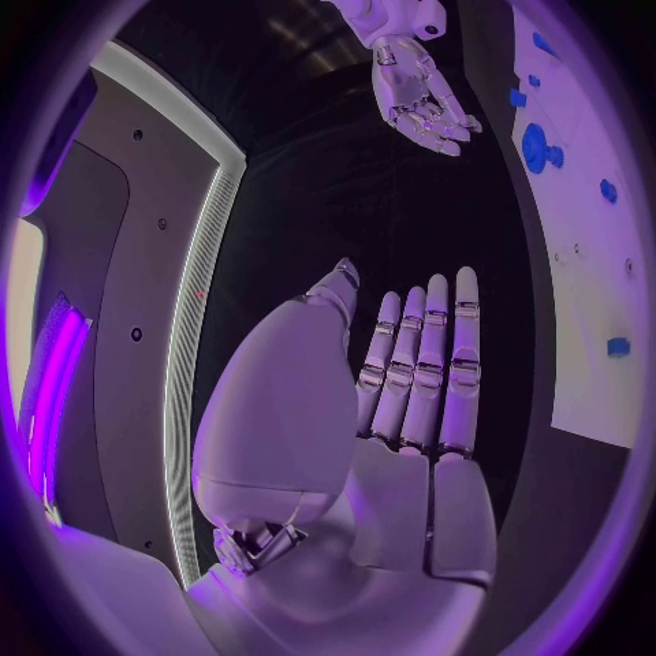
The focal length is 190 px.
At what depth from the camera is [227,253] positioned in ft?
3.71

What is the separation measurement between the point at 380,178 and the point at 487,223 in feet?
1.45

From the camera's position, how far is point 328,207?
76.8 centimetres

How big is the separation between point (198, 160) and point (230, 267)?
0.92 meters

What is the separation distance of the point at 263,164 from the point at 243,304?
0.86 metres

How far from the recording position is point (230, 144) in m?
1.17

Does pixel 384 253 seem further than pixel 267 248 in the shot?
No

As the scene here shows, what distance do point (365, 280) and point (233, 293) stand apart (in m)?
0.81

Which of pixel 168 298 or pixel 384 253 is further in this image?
pixel 168 298

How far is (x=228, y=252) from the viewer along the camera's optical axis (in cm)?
112.3

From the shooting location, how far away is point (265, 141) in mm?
1143

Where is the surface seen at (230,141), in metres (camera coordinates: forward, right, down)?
(1.163, -0.886, -1.310)

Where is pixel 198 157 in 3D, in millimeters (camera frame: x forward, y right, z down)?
(1063, -1113, -1146)

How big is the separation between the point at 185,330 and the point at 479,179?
5.864 feet

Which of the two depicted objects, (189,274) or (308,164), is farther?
(189,274)

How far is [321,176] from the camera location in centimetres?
81.6

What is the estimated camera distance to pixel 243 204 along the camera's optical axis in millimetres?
1131

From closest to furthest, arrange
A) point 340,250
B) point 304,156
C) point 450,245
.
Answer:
point 450,245 → point 340,250 → point 304,156

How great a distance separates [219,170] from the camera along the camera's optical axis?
1.19 m

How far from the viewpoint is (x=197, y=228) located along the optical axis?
1.13m

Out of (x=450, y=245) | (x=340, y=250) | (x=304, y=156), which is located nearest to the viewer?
(x=450, y=245)

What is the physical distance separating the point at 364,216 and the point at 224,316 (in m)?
0.92

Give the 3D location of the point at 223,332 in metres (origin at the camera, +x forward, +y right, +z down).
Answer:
(1.024, -0.661, 0.021)
